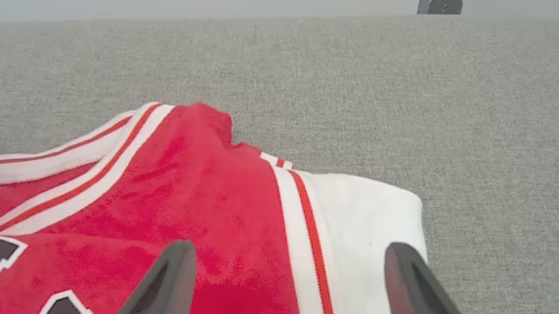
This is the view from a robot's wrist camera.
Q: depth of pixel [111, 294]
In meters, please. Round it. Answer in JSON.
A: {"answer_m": 0.18}
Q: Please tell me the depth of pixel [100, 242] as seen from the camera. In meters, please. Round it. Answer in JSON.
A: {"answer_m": 0.18}
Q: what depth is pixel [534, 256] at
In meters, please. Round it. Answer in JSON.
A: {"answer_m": 0.22}
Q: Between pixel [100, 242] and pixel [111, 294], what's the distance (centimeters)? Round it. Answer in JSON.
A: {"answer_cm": 2}
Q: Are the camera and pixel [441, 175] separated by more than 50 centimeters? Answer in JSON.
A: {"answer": false}
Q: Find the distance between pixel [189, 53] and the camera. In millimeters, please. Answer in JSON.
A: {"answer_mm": 335}
